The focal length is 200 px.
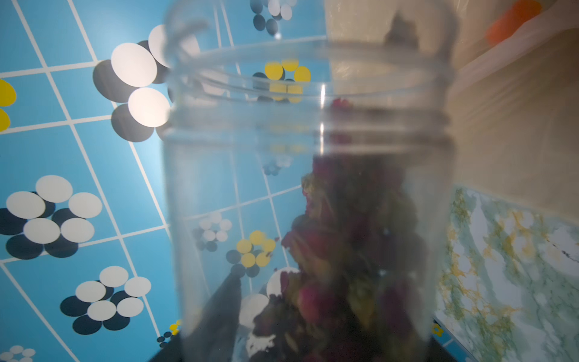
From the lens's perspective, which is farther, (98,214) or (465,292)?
(465,292)

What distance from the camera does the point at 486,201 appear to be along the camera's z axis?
1.093 ft

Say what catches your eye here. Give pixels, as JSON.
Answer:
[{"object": "moldy dried flower tea", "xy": [347, 251]}, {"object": "clear jar", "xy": [306, 187]}]

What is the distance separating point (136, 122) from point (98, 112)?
0.049m

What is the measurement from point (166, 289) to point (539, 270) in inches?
24.56

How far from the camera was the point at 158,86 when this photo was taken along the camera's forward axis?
318mm

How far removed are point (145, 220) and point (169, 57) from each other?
26.1 centimetres

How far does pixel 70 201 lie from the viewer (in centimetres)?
32.2

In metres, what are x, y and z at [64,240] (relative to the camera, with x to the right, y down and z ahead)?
(-0.386, 0.108, 0.333)

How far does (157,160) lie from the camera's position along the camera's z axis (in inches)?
13.46

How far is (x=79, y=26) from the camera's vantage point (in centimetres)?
27.4

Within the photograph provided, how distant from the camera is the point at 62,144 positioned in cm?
30.2

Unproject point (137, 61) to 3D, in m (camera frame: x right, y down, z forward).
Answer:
(-0.243, -0.152, 0.302)

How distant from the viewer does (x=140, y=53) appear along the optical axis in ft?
0.987

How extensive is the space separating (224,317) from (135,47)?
15.01 inches

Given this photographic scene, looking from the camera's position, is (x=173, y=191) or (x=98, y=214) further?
(x=98, y=214)

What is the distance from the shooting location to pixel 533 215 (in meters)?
0.282

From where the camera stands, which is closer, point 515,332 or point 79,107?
point 79,107
